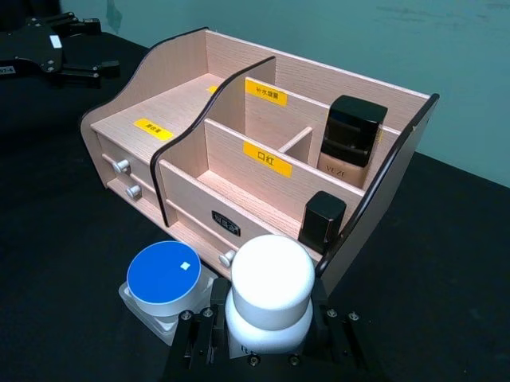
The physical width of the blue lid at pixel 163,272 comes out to 0.05m.
